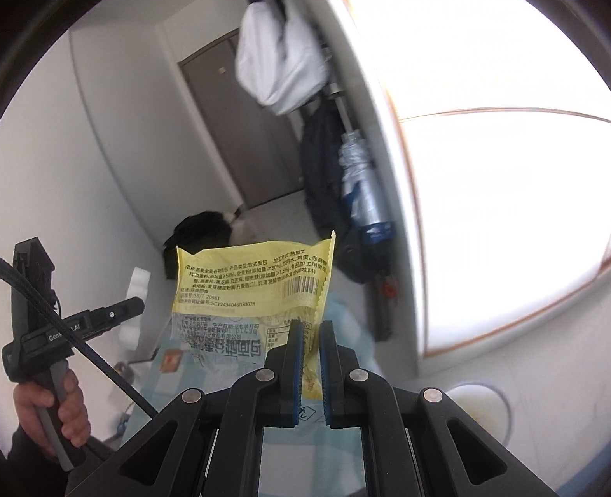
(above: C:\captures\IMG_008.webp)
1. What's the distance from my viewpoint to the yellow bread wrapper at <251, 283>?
0.152 m, roughly.
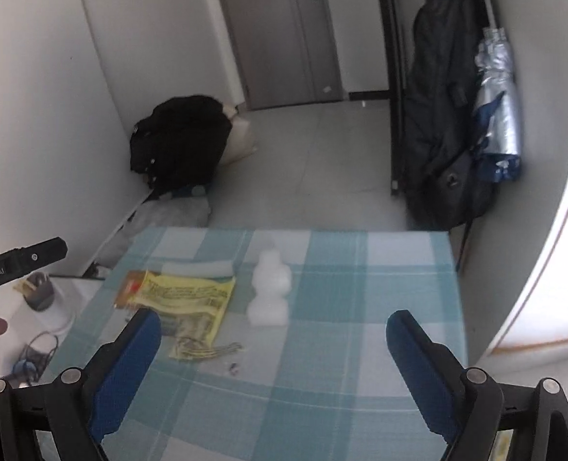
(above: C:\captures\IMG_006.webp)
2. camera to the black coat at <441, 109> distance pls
Maybe 0.383 m.
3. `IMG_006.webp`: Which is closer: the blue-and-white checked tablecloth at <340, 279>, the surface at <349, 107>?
I'd say the blue-and-white checked tablecloth at <340, 279>.
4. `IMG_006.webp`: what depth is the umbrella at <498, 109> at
0.303 m.
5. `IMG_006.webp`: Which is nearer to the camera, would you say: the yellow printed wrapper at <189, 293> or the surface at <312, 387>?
Going with the surface at <312, 387>.
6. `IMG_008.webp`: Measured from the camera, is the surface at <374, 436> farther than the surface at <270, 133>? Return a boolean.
False
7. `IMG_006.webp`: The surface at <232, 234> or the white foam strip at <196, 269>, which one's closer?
Pretty sure it's the white foam strip at <196, 269>.
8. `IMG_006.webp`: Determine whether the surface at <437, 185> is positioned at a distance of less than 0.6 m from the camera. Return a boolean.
True
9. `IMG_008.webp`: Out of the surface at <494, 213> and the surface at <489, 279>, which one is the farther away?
The surface at <489, 279> lies farther out.
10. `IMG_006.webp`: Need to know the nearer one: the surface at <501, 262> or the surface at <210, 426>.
Closer: the surface at <210, 426>
